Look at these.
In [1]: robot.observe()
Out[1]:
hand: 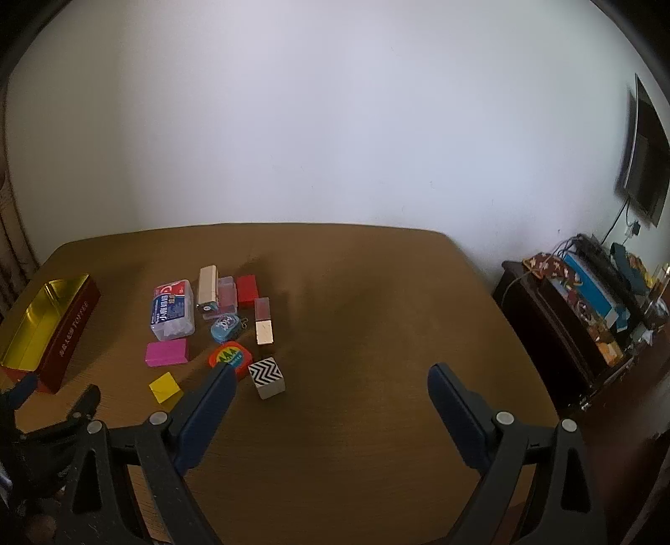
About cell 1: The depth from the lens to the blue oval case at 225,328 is 0.301 metres.
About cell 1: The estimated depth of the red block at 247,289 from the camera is 0.366 metres.
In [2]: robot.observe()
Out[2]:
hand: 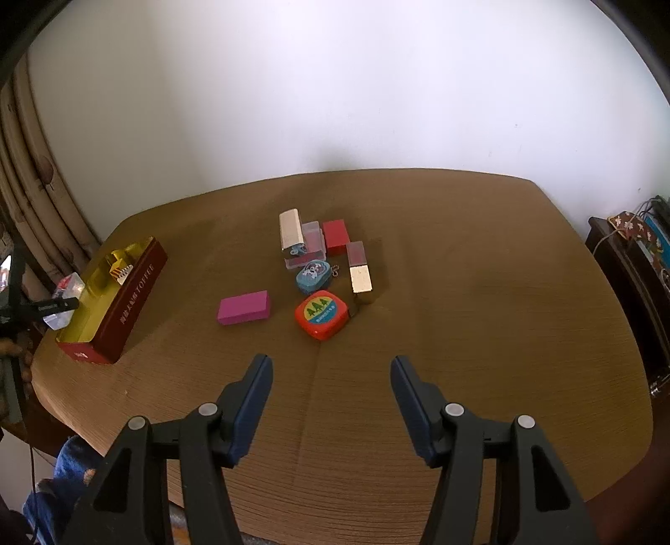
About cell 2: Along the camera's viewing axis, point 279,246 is 0.372 metres out.
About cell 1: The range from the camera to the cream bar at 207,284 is 0.326 metres.
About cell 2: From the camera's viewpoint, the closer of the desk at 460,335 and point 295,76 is the desk at 460,335.
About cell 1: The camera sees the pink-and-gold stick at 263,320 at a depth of 0.317 metres.
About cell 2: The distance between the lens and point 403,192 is 0.419 metres.
